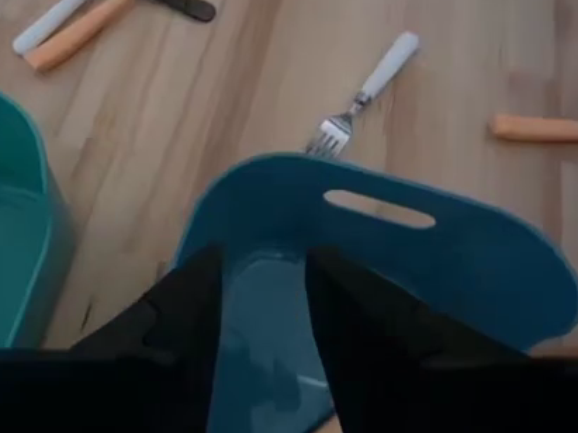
In end-effector coordinates, the vertical delta from the gripper's pointing axis to the orange handle at pixel (56, 49) is 3 cm up.
The along-axis distance from the fingertips to the utensil at pixel (332, 137) works out to 26 cm.
Along the gripper's pointing direction, the orange handle at pixel (56, 49) lies ahead of the fingertips by 30 cm.
The left/right gap between the gripper fingers and the orange handle at pixel (56, 49) measures 16 cm left.
